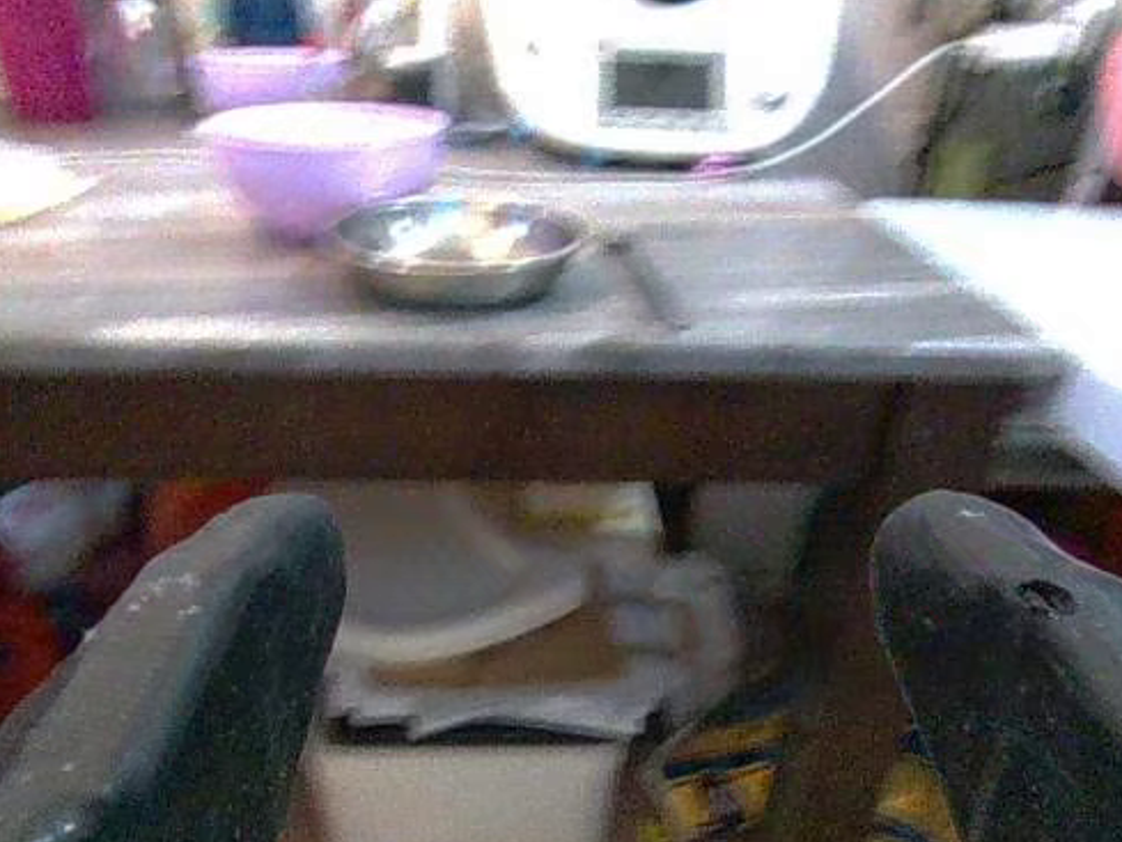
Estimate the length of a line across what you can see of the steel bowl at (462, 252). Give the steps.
Actual span ≈ 11.4 cm
Opposite edges: (338, 252), (574, 252)
Span in pixels = 574 - 338 = 236 px
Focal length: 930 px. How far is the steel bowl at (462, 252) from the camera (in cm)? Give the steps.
Depth = focal length * actual span / span in pixels = 930 * 11.4 / 236 = 44.9 cm
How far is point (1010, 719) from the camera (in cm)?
7.5
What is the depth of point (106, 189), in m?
0.64
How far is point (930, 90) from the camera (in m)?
0.93
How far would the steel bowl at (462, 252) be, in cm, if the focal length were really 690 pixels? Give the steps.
Depth = focal length * actual span / span in pixels = 690 * 11.4 / 236 = 33.3 cm
